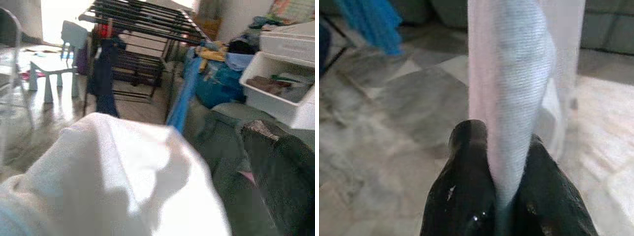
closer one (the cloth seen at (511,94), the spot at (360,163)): The cloth seen at (511,94)
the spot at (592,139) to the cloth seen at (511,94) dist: 86.9 centimeters
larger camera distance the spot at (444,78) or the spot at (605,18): The spot at (444,78)
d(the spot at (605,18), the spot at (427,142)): 71.2 centimeters
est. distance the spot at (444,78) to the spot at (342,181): 51.5 centimeters
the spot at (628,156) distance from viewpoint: 79.9 centimeters
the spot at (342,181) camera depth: 87.1 centimeters
